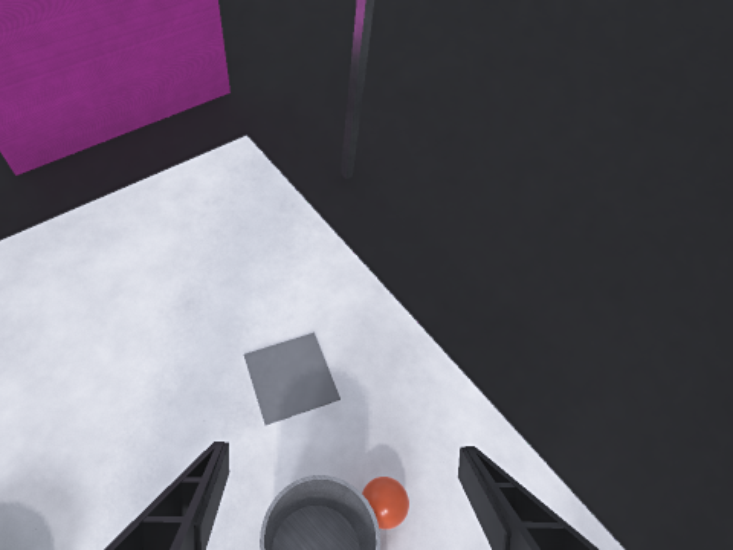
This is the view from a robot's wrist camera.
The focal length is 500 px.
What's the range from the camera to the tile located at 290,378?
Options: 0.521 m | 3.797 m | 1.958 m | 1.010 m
0.521 m

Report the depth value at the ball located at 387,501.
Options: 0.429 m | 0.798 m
0.429 m

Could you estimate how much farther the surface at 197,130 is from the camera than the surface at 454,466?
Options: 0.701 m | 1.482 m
1.482 m

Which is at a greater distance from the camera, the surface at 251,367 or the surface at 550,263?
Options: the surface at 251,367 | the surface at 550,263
the surface at 550,263

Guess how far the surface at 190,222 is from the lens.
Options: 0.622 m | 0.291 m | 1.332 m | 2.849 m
0.622 m

